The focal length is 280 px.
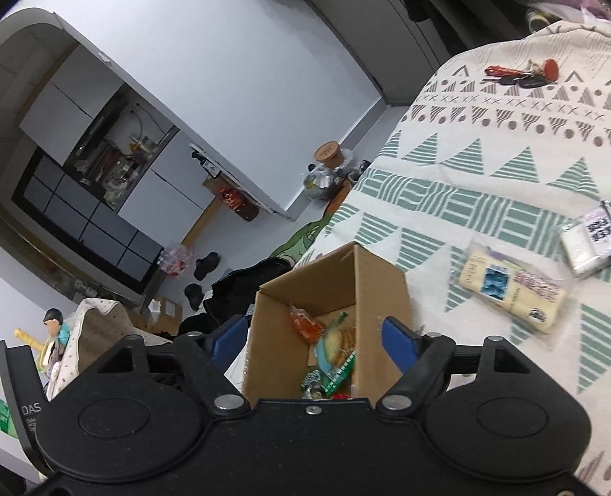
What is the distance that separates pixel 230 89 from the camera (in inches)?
42.65

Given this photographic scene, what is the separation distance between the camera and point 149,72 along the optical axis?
87.5 cm

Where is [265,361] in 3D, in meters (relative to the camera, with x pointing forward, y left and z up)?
(0.301, 0.053, -0.124)

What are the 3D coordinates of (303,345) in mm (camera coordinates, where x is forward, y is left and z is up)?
(348, 12, -119)

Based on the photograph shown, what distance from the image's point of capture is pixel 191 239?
2.331 metres

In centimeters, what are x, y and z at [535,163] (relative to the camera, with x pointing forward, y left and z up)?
(25.6, -27.0, 10.7)

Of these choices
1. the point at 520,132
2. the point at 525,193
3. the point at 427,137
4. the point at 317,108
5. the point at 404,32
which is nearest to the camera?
the point at 525,193

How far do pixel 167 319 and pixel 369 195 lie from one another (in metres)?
1.574

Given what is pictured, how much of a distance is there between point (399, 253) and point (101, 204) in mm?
2927

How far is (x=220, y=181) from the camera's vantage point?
1684 millimetres

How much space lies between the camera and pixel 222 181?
1.679 metres

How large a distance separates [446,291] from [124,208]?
8.005ft

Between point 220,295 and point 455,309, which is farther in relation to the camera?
point 220,295

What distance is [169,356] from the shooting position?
0.251 feet

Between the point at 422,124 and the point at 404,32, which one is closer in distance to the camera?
the point at 422,124

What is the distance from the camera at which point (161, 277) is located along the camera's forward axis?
2.463m

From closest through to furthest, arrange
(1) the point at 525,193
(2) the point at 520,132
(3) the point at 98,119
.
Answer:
(1) the point at 525,193 < (2) the point at 520,132 < (3) the point at 98,119

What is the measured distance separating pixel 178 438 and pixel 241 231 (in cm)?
181.3

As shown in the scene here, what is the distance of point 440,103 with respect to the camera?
0.433m

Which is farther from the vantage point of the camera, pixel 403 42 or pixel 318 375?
pixel 403 42

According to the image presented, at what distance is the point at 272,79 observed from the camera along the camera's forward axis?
3.787 feet

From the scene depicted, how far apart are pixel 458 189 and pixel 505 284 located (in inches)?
6.47

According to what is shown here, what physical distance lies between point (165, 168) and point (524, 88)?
238.1 centimetres
